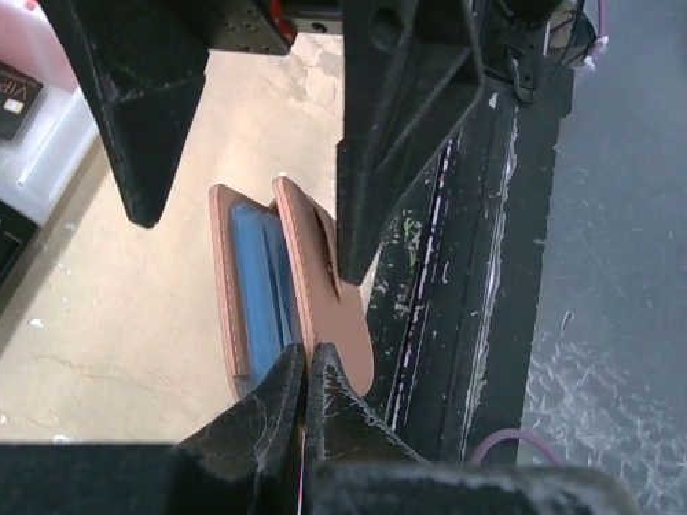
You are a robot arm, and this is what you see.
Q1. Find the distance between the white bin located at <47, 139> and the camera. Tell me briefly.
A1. Approximately 351mm.

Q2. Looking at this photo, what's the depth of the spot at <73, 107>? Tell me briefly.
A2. Roughly 364mm from the viewpoint.

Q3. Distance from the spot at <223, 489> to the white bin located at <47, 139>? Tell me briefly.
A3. Roughly 374mm.

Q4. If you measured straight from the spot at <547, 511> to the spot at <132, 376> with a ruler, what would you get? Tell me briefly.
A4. Roughly 377mm in a straight line.

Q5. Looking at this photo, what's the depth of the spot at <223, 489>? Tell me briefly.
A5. 41mm or so.

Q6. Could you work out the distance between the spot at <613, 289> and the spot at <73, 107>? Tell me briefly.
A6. About 483mm.

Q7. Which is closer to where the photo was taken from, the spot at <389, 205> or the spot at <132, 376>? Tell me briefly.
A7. Going with the spot at <389, 205>.

